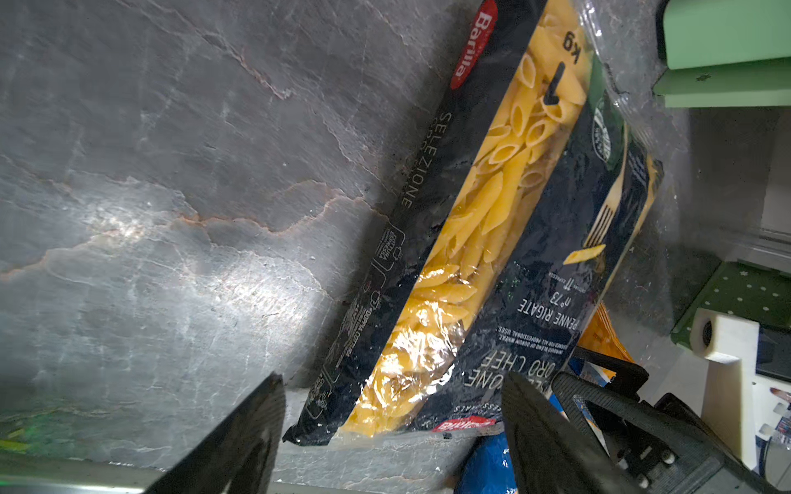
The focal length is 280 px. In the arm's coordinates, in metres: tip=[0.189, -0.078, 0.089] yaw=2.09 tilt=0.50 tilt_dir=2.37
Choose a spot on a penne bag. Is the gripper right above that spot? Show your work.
Penne bag: pixel (517, 217)
Where the gripper would land: (326, 284)
Offset right in the image ≈ 0.081 m
Offset up in the image ≈ 0.043 m
Image right, in the arm's axes = (cos(yaw), sin(yaw)) = (cos(2.09), sin(2.09)) = (-0.496, 0.868)
Image up, in the arm's axes = (-sin(yaw), cos(yaw)) = (-0.868, -0.496)
Move = offset right * image right + offset up * image up = 0.081 * (-0.496, 0.868) + 0.043 * (-0.868, -0.496) = (-0.077, 0.049) m
Target = tip + move = (0.189, -0.078) + (-0.077, 0.049) = (0.112, -0.029) m
Distance to move = sqrt((-0.077)^2 + 0.049^2) = 0.091 m
Lined up (within 0.02 m)? 0.091 >= 0.02, so no
